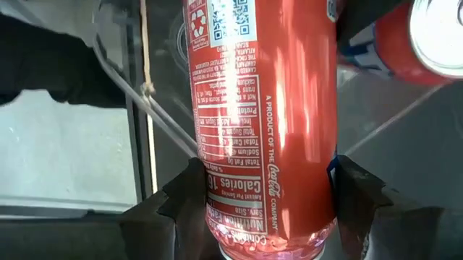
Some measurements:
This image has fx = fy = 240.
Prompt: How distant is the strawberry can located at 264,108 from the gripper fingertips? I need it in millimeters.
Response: 43

